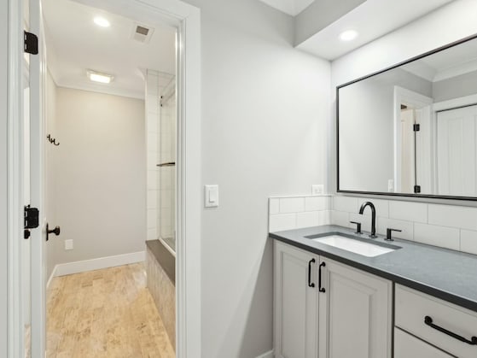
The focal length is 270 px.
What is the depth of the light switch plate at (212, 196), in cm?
151.1
